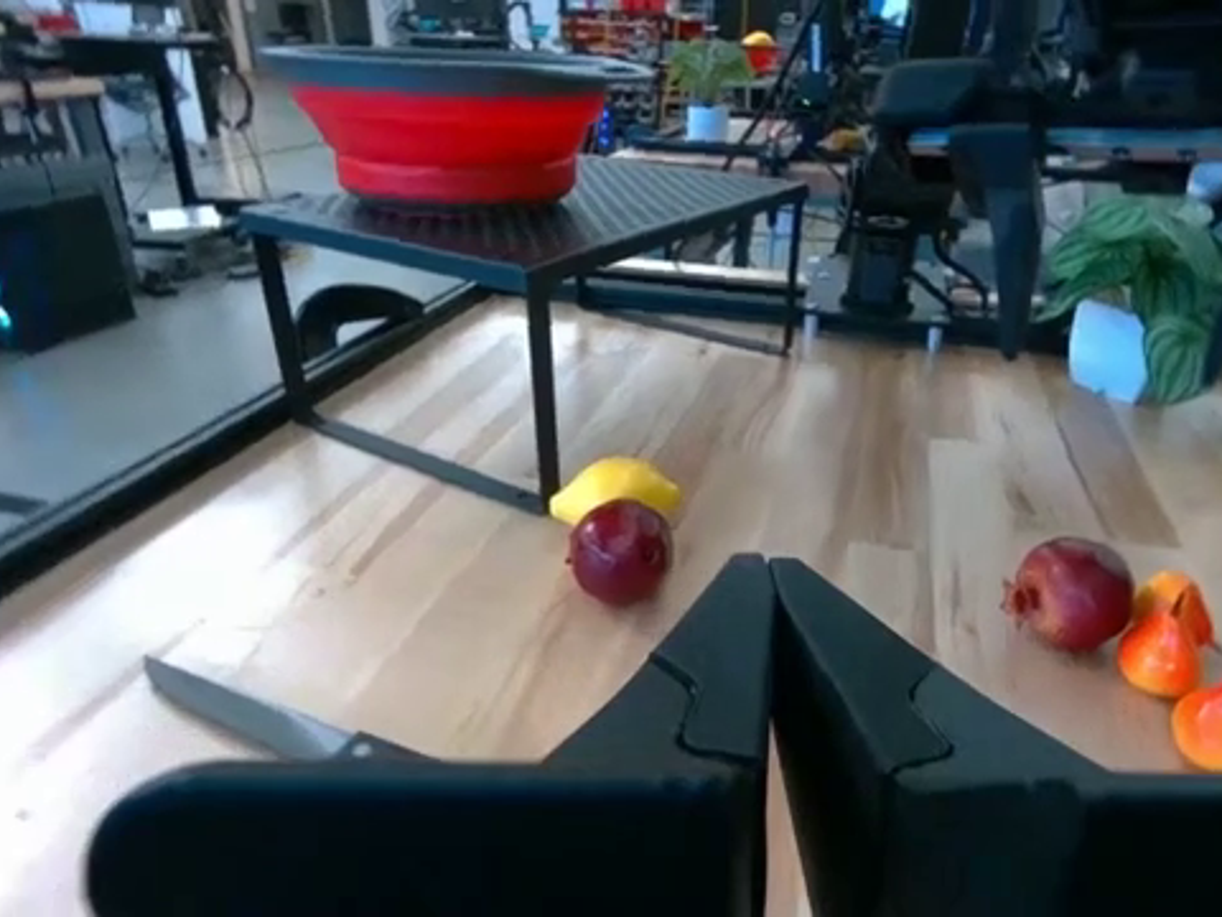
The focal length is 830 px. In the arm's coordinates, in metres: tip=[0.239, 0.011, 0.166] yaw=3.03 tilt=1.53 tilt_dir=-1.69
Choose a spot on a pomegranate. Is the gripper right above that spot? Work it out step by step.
Pomegranate: pixel (1073, 589)
Going straight down, the gripper lands: below the image
Error right in the image ≈ 0.160 m
Error up in the image ≈ 0.209 m
Image right, in the arm's axes = (cos(yaw), sin(yaw)) = (cos(3.03), sin(3.03)) = (-0.994, 0.111)
Image up, in the arm's axes = (-sin(yaw), cos(yaw)) = (-0.111, -0.994)
Move = error right · image right + error up · image up = 0.160 · (-0.994, 0.111) + 0.209 · (-0.111, -0.994) = (-0.182, -0.190) m
New position = tip + move = (0.239, 0.011) + (-0.182, -0.190) = (0.057, -0.179) m
Length of the move = √((-0.182)² + (-0.190)²) = 0.263 m
Lined up (within 0.02 m)? 0.263 ≥ 0.02, so no
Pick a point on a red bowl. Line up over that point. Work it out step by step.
Red bowl: pixel (449, 126)
Going straight down, the gripper lands: below the image
Error right in the image ≈ -0.139 m
Error up in the image ≈ 0.362 m
Image right, in the arm's axes = (cos(yaw), sin(yaw)) = (cos(3.03), sin(3.03)) = (-0.994, 0.111)
Image up, in the arm's axes = (-sin(yaw), cos(yaw)) = (-0.111, -0.994)
Move = error right · image right + error up · image up = -0.139 · (-0.994, 0.111) + 0.362 · (-0.111, -0.994) = (0.098, -0.375) m
New position = tip + move = (0.239, 0.011) + (0.098, -0.375) = (0.337, -0.364) m
Length of the move = √(0.098² + (-0.375)²) = 0.388 m
Already lined up (within 0.02 m)? 0.388 ≥ 0.02, so no
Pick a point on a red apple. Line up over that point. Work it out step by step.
Red apple: pixel (619, 559)
Going straight down, the gripper lands: below the image
Error right in the image ≈ -0.034 m
Error up in the image ≈ 0.228 m
Image right, in the arm's axes = (cos(yaw), sin(yaw)) = (cos(3.03), sin(3.03)) = (-0.994, 0.111)
Image up, in the arm's axes = (-sin(yaw), cos(yaw)) = (-0.111, -0.994)
Move = error right · image right + error up · image up = -0.034 · (-0.994, 0.111) + 0.228 · (-0.111, -0.994) = (0.008, -0.230) m
New position = tip + move = (0.239, 0.011) + (0.008, -0.230) = (0.247, -0.219) m
Length of the move = √(0.008² + (-0.230)²) = 0.230 m
Already lined up (within 0.02 m)? 0.230 ≥ 0.02, so no
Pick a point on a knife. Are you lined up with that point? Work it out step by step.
Knife: pixel (273, 727)
Going straight down, the gripper lands: below the image
Error right in the image ≈ -0.153 m
Error up in the image ≈ 0.147 m
Image right, in the arm's axes = (cos(yaw), sin(yaw)) = (cos(3.03), sin(3.03)) = (-0.994, 0.111)
Image up, in the arm's axes = (-sin(yaw), cos(yaw)) = (-0.111, -0.994)
Move = error right · image right + error up · image up = -0.153 · (-0.994, 0.111) + 0.147 · (-0.111, -0.994) = (0.136, -0.163) m
New position = tip + move = (0.239, 0.011) + (0.136, -0.163) = (0.375, -0.152) m
Length of the move = √(0.136² + (-0.163)²) = 0.212 m
Lined up (within 0.02 m)? 0.212 ≥ 0.02, so no
